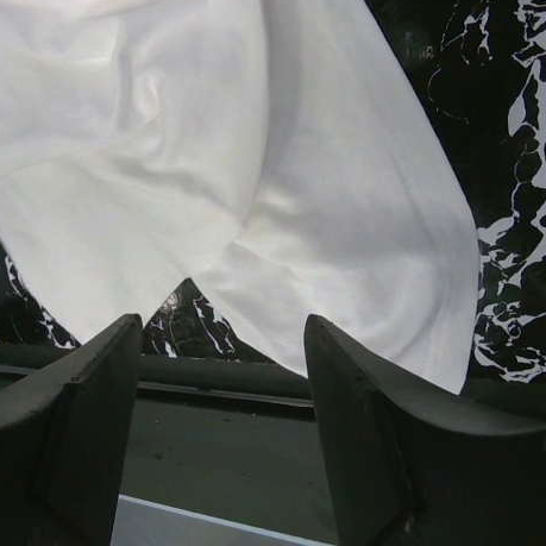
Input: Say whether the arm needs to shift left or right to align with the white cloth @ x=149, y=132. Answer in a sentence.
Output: For alignment with the white cloth @ x=149, y=132, the direction of travel is left.
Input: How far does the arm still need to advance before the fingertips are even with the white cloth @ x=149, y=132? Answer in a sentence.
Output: Projected onto the approach axis, the distance from the fingertips to the white cloth @ x=149, y=132 comes to 13.3 centimetres.
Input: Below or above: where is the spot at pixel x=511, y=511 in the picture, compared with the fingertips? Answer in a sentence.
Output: The spot at pixel x=511, y=511 appears below the fingertips in the picture.
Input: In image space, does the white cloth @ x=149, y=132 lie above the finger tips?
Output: Yes.
